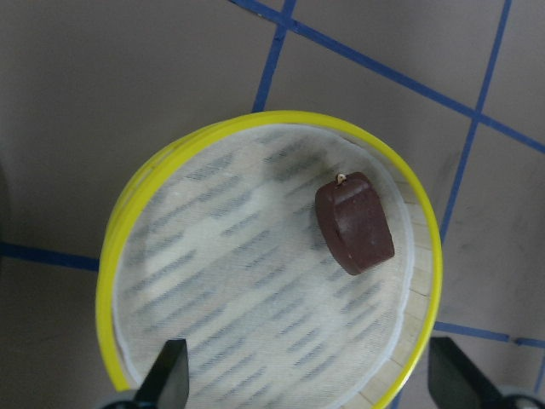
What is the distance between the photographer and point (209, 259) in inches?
9.87

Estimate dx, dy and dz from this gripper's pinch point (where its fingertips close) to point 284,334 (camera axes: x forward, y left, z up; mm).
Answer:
(116, 6, -33)

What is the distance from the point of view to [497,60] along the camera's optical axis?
1.428 ft

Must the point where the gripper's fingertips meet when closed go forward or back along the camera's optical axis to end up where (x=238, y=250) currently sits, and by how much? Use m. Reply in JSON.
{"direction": "forward", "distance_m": 0.097}

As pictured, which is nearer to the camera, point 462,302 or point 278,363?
point 278,363

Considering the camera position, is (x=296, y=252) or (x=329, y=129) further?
(x=296, y=252)

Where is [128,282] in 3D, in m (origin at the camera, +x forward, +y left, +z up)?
(0.229, 0.086, -0.046)

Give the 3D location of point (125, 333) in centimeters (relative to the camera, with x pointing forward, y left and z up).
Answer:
(23.0, 8.8, -7.6)

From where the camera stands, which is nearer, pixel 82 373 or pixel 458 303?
pixel 82 373

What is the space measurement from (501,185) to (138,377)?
1.414 feet

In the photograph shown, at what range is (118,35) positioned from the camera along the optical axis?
0.965 ft

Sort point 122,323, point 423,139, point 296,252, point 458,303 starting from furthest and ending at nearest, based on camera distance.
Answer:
point 458,303 → point 423,139 → point 296,252 → point 122,323

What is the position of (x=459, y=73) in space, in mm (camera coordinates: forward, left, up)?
(417, -194, 138)

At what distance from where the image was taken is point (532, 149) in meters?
0.472

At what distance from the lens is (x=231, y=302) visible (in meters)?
0.259

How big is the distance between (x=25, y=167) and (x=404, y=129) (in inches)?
13.18

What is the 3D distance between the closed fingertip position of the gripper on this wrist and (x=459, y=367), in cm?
6.0

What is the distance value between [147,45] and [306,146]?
0.151 m

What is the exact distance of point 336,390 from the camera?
11.48 inches

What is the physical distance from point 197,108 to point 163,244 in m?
0.132

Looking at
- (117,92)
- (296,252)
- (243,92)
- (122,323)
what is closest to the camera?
(122,323)

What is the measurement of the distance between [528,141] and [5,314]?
0.552 m

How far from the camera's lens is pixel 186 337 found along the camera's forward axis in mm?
250

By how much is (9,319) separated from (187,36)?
25.3cm

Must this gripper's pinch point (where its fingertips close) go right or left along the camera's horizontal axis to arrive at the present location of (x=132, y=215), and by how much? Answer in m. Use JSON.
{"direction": "left", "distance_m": 0.083}

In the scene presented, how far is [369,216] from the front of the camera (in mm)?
260

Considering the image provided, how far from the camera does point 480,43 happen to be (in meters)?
0.423
